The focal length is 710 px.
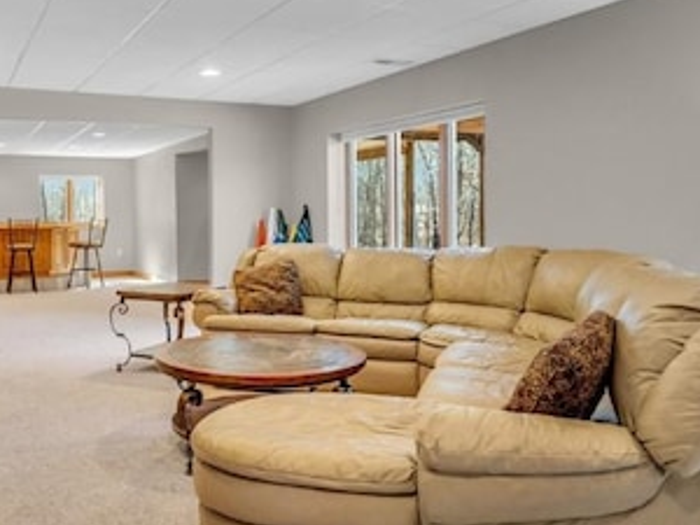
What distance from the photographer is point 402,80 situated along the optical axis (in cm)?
624

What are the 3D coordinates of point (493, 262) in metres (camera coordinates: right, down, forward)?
(0.87, -0.01, 4.60)

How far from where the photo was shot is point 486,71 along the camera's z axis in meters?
5.36

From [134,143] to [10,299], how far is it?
3.03 meters

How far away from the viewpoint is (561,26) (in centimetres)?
474

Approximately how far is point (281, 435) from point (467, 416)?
57 cm

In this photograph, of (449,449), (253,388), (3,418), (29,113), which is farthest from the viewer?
(29,113)

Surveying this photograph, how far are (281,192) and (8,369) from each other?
3693 millimetres

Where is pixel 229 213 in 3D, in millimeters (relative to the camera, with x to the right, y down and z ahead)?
(-1326, -539, 7538)

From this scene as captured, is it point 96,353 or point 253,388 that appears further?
point 96,353

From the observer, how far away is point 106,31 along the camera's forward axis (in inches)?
176

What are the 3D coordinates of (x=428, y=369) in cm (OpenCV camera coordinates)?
(43, 61, 426)

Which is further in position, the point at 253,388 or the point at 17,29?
the point at 17,29

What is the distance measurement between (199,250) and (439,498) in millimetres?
9497

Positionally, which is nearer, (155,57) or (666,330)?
(666,330)

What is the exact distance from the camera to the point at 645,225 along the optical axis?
4.30 metres

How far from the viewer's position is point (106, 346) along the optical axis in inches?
236

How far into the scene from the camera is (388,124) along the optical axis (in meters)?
6.49

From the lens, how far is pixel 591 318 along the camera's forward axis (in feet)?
7.21

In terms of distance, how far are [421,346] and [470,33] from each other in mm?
2247

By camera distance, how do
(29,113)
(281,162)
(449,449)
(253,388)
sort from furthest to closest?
(281,162) → (29,113) → (253,388) → (449,449)

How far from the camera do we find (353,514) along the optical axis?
194 centimetres

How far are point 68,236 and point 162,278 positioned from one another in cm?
207
